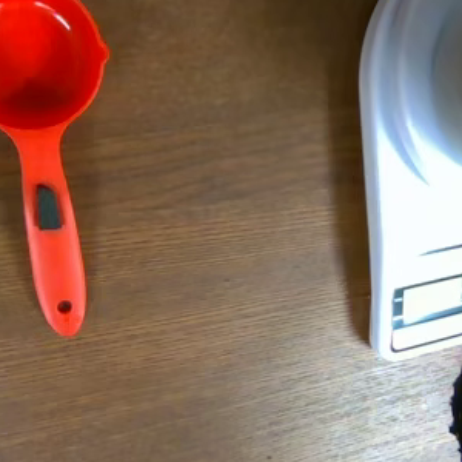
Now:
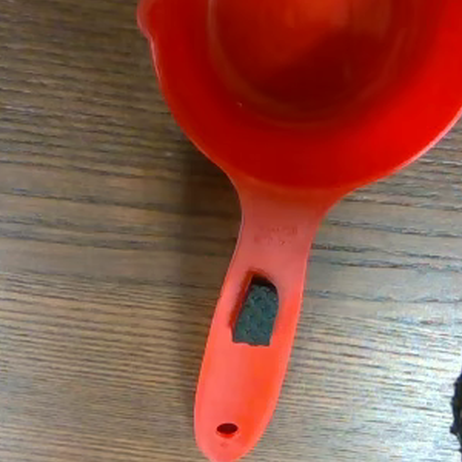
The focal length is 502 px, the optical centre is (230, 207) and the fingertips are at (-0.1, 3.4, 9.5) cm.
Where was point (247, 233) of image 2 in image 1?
[25, 162]
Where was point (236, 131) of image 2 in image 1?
[4, 112]
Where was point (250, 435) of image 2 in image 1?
[79, 306]
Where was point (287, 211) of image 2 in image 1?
[41, 143]
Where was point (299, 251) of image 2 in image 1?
[55, 162]
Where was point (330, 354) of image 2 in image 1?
[110, 241]
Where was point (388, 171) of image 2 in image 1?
[82, 108]
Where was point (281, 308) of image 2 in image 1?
[58, 200]
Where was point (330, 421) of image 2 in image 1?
[127, 287]
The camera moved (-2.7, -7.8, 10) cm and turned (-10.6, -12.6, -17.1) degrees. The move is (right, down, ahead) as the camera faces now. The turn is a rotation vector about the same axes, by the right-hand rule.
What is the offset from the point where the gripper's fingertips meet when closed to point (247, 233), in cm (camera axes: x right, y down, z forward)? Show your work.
Same point in image 1: (25, 162)
Lens distortion: small
Corrected for the turn = (25, 162) rotated by (10.6, 12.6, 17.1) degrees = (173, 30)
Shift in y = 30 - 233 = -203 px
Pixels from centre = 30 - 207 = -177 px
Depth = (focal length * move down - pixels from centre * move ahead) / shift = (502 * (-7.8) - (-177) * 10) / (-203) = (-3915.6 - (-1770)) / (-203) = -2145.6 / (-203) = 10.6 cm
Right of the camera = (x - centre x) * depth / focal length = (247 - 230) * 10.6 / 502 = 0.4 cm
Down from the camera = (y - centre y) * depth / focal length = (233 - 207) * 10.6 / 502 = 0.5 cm
Offset = (right, down, depth) - fingertips = (0.4, 0.5, 10.6) - (-0.1, 3.4, 9.5) = (0.5, -2.9, 1.1) cm
Would closing now pinch that exact spot? no
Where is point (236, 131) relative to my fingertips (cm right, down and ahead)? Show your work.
Same point in image 1: (4, 112)
Lens distortion: small
Corrected for the turn = (4, 112) rotated by (10.6, 12.6, 17.1) degrees = (166, -26)
Shift in y = -26 - 131 = -157 px
Pixels from centre = -26 - 207 = -233 px
Depth = (focal length * move down - pixels from centre * move ahead) / shift = (502 * (-7.8) - (-233) * 10) / (-157) = (-3915.6 - (-2330)) / (-157) = -1585.6 / (-157) = 10.1 cm
Right of the camera = (x - centre x) * depth / focal length = (236 - 230) * 10.1 / 502 = 0.1 cm
Down from the camera = (y - centre y) * depth / focal length = (131 - 207) * 10.1 / 502 = -1.5 cm
Offset = (right, down, depth) - fingertips = (0.1, -1.5, 10.1) - (-0.1, 3.4, 9.5) = (0.2, -4.9, 0.6) cm
Would closing now pinch that exact spot? no
